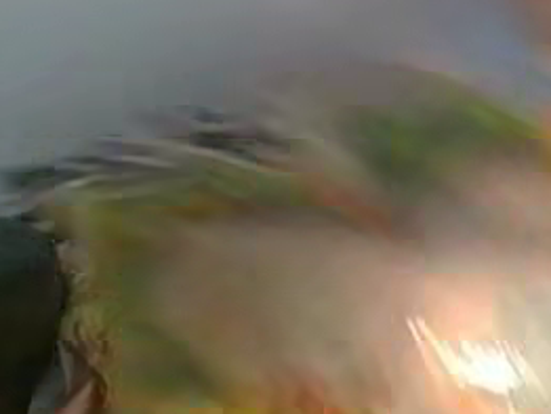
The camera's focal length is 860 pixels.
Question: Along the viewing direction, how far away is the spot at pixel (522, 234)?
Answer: About 106 millimetres

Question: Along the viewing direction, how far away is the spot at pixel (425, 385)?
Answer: About 95 millimetres

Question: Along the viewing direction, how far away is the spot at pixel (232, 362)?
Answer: About 91 millimetres

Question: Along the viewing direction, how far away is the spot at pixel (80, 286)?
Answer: About 93 millimetres

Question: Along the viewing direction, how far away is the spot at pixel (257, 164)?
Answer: About 105 millimetres

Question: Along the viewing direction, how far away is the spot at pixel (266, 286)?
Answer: About 95 millimetres

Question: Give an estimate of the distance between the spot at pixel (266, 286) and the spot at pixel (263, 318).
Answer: About 4 millimetres

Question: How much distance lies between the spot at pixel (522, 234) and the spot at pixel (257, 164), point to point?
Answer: About 34 millimetres

